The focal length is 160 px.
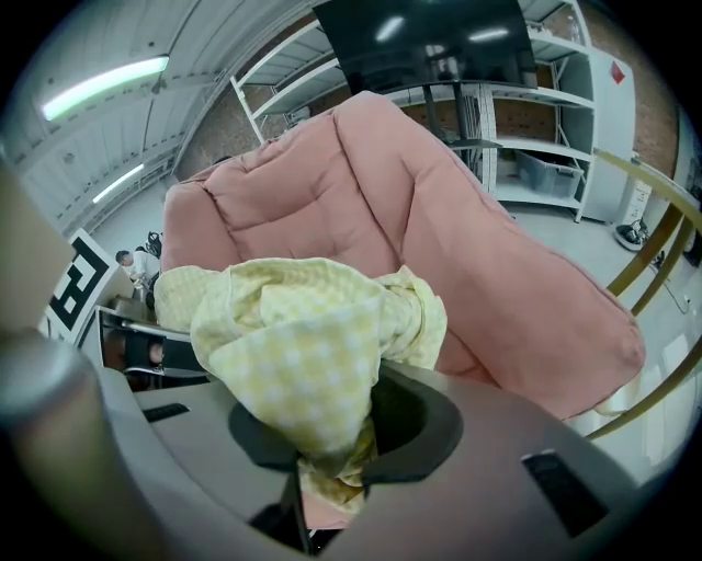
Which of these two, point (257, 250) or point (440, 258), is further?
point (257, 250)

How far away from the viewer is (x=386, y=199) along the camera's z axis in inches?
12.83

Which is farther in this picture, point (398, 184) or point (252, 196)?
point (252, 196)

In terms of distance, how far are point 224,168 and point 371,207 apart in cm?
38.8

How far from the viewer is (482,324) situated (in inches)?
6.83

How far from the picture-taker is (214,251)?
1.072 ft

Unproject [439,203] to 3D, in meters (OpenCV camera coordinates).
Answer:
(0.144, -0.118, 0.233)

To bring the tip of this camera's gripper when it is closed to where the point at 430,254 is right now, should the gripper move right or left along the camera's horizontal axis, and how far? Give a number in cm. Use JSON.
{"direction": "right", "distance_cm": 14.2}

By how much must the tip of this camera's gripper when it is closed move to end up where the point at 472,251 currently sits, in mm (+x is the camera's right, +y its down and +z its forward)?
(166, -86, 78)

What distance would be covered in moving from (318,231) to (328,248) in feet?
0.15

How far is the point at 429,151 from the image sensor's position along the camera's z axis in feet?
0.79

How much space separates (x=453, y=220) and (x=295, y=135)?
0.40 m

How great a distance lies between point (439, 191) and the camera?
0.23m

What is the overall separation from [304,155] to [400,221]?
272mm

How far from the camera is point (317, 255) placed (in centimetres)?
39.0

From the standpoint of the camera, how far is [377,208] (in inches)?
13.72

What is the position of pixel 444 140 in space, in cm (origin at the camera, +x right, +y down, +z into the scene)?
(62.7, -89.3, 81.1)

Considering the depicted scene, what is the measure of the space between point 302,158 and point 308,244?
0.21 m

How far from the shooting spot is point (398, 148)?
26.9cm

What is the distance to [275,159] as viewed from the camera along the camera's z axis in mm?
322

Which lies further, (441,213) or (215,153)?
(215,153)

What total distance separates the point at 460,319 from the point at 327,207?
0.35m

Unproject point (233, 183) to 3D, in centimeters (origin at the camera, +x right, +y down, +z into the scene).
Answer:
(-27.9, -22.6, 32.0)

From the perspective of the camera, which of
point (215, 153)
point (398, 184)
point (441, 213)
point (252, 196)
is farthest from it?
point (215, 153)

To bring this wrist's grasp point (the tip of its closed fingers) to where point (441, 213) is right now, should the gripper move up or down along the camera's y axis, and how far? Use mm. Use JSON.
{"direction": "up", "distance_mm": 152}

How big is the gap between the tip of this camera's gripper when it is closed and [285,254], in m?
0.33

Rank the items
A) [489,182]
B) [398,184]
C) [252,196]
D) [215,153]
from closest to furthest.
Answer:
[398,184], [252,196], [489,182], [215,153]
